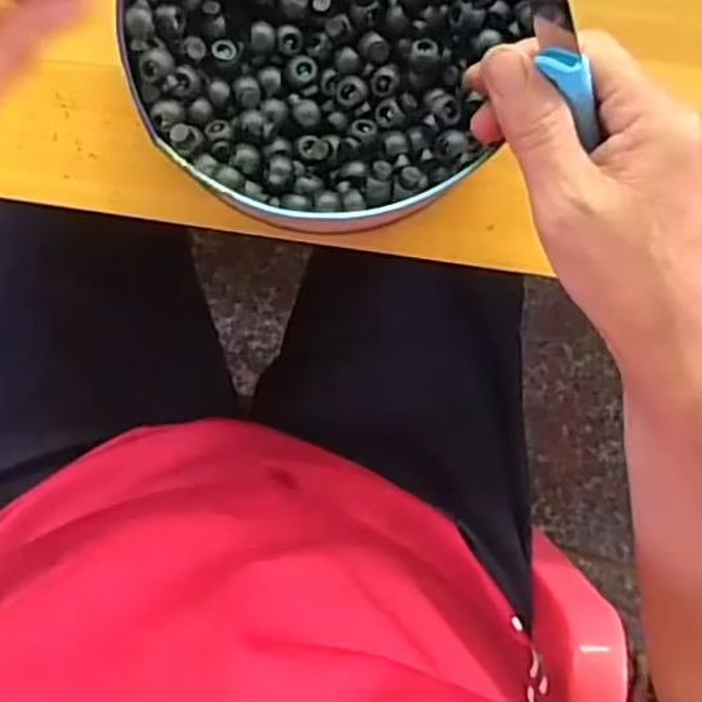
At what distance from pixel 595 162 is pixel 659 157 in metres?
0.023

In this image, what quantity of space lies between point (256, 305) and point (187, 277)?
1.187 feet

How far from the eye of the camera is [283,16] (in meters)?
0.353

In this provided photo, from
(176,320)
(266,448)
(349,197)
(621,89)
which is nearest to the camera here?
(621,89)

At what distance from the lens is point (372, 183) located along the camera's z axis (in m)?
0.339

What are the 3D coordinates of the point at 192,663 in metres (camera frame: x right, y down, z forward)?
(-0.049, 0.092, 0.253)

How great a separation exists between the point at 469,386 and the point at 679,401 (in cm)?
24.1

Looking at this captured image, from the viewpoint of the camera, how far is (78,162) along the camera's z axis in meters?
0.373

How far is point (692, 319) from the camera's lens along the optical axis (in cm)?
28.1

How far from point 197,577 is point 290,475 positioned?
13.7cm

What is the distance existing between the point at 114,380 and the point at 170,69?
24.9 cm

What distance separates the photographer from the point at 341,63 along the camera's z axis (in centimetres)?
35.3

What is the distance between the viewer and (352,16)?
1.138 ft

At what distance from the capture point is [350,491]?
1.457 ft

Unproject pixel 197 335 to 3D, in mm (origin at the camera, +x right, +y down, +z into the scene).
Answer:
(-114, -14, 569)

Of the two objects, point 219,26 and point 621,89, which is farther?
point 219,26

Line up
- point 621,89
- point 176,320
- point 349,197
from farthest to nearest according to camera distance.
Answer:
point 176,320
point 349,197
point 621,89

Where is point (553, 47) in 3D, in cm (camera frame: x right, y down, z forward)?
(7.2, -10.9, 27.0)

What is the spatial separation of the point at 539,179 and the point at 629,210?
0.103 ft

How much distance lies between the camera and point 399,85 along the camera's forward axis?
0.349 metres

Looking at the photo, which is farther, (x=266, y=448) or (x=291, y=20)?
(x=266, y=448)

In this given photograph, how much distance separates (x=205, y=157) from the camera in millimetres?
341

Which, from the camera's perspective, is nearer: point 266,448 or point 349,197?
point 349,197
